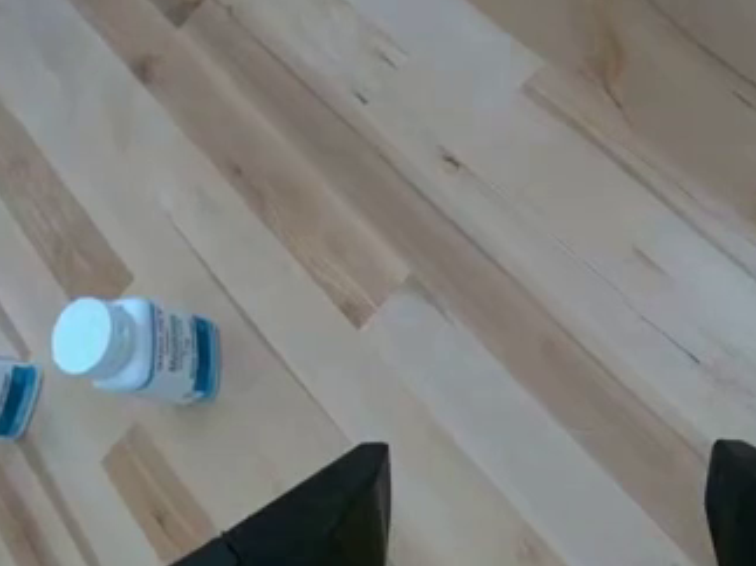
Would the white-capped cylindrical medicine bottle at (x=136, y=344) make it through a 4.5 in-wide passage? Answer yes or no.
yes
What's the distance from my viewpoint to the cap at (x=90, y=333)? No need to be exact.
15 in
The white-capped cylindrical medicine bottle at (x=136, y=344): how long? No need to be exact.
3 in
